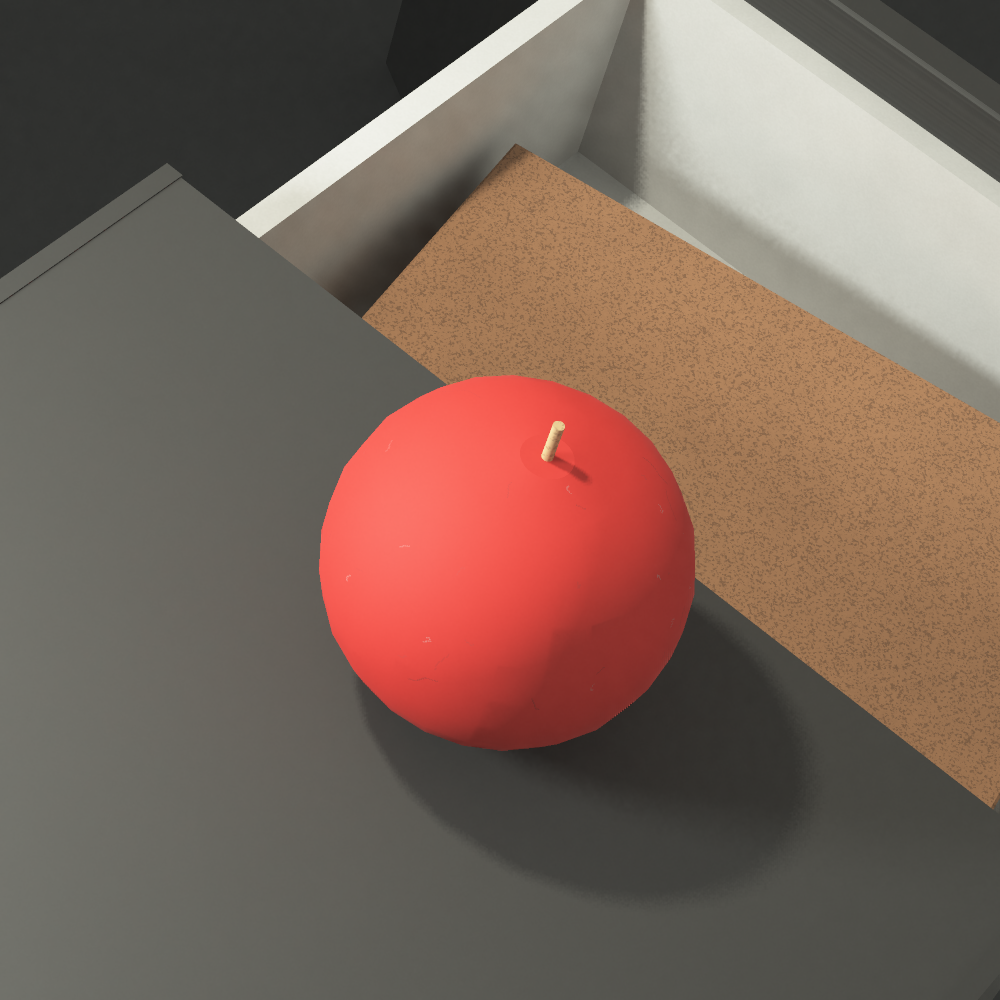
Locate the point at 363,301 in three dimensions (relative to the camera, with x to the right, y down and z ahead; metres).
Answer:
(-0.038, -0.056, 0.873)

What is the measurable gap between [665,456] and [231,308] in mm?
141

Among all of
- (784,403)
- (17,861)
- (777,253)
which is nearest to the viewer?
(17,861)

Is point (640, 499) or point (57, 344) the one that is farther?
point (57, 344)

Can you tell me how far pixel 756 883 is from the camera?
2.179ft

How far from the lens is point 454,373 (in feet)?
2.678

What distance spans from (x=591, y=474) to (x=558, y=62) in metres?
0.277

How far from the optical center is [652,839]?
2.182 ft

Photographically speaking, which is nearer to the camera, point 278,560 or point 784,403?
point 278,560

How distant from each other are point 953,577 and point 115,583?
244 millimetres

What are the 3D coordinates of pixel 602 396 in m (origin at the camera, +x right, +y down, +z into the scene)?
(0.027, -0.028, 0.823)

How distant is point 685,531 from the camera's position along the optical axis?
643 millimetres

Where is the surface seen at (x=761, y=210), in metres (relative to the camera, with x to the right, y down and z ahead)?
(0.077, -0.085, 0.906)

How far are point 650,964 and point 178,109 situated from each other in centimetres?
178.2

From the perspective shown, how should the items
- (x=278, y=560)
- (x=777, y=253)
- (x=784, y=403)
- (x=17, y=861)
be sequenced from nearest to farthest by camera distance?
(x=17, y=861)
(x=278, y=560)
(x=784, y=403)
(x=777, y=253)

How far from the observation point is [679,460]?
81.5cm

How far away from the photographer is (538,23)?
0.852m

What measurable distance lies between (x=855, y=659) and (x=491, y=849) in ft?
0.542

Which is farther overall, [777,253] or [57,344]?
[777,253]

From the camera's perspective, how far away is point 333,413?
717 mm

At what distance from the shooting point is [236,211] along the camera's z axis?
91.00 inches

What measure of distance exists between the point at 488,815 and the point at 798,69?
29.2 centimetres

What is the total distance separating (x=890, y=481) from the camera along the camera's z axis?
32.56 inches
